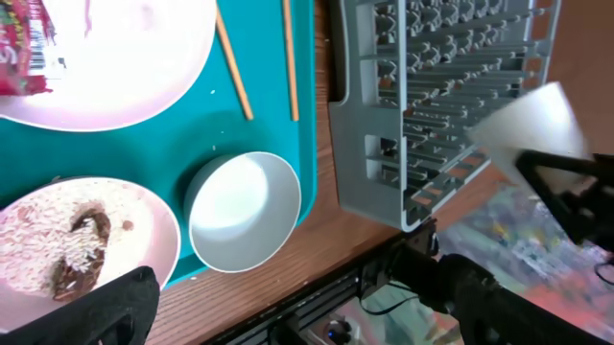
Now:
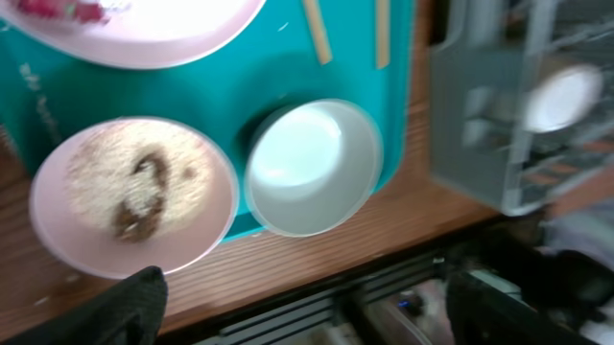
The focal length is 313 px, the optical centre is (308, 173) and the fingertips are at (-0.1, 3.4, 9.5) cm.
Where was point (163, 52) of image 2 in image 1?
[107, 116]
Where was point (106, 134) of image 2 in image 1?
[45, 194]
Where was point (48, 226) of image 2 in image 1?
out of view
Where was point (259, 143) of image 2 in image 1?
[197, 192]
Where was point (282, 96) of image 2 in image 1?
[215, 148]
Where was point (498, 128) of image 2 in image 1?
[389, 164]
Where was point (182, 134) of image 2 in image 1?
[122, 189]
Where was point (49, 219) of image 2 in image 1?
out of view
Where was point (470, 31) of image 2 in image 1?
[359, 92]
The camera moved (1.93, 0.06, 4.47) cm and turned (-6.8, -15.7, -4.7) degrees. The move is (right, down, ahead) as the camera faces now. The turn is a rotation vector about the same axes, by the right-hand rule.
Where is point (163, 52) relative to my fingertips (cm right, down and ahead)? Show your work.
Same point in image 1: (107, 116)
Lens distortion: small
Without the rotation = (107, 116) rotated by (6.8, 15.7, 4.7) degrees = (214, 74)
Disparity in x = 214 - 163 = 51 px
Pixels from centre = 214 - 308 = -94 px
Depth = (focal length × move right - pixels from centre × move ahead) / disparity = (313 × 1.93 - (-94) × 4.47) / 51 = (604.09 - (-420.18)) / 51 = 1024.27 / 51 = 20.1 cm
Right of the camera ≈ -9.3 cm
Down from the camera ≈ -7.9 cm
From the fingertips = (right, down, depth) - fingertips = (-9.3, -7.9, 20.1) - (-0.1, 3.4, 9.5) = (-9.2, -11.3, 10.6) cm
Between the fingers? no
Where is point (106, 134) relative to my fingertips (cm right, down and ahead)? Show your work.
Same point in image 1: (45, 194)
Lens distortion: small
Without the rotation = (45, 194) rotated by (6.8, 15.7, 4.7) degrees = (167, 141)
Disparity in x = 167 - 106 = 61 px
Pixels from centre = 167 - 308 = -141 px
Depth = (focal length × move right - pixels from centre × move ahead) / disparity = (313 × 1.93 - (-141) × 4.47) / 61 = (604.09 - (-630.27)) / 61 = 1234.36 / 61 = 20.2 cm
Right of the camera = (x - centre x) × depth / focal length = (106 - 308) × 20.2 / 313 = -13.0 cm
Down from the camera = (y - centre y) × depth / focal length = (134 - 173) × 20.2 / 313 = -2.5 cm
From the fingertips = (right, down, depth) - fingertips = (-13.0, -2.5, 20.2) - (-0.1, 3.4, 9.5) = (-12.9, -5.9, 10.7) cm
Between the fingers? no
